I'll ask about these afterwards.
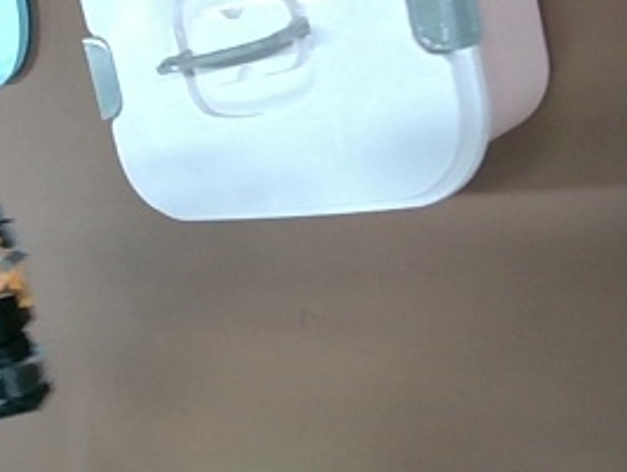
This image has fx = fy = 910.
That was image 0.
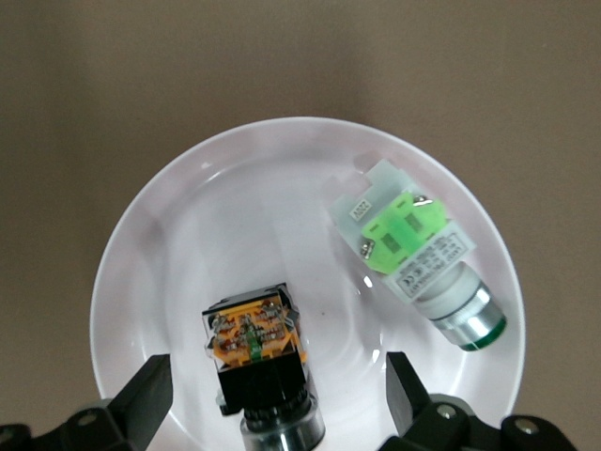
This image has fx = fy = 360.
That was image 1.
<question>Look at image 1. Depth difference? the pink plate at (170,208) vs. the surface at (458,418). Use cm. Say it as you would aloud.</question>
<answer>six centimetres</answer>
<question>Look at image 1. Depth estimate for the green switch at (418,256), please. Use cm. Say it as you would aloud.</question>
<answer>fourteen centimetres</answer>
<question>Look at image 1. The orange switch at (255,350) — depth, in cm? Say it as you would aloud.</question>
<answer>fourteen centimetres</answer>
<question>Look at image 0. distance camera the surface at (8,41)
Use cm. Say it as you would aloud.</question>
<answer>one hundred three centimetres</answer>
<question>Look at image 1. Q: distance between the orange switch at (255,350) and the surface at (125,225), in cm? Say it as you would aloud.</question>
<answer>eight centimetres</answer>
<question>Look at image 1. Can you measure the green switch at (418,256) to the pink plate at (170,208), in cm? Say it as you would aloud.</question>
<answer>eleven centimetres</answer>
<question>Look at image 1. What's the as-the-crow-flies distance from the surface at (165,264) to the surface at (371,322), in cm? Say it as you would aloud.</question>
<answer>ten centimetres</answer>
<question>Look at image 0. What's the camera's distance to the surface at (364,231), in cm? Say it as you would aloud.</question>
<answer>seventy-seven centimetres</answer>
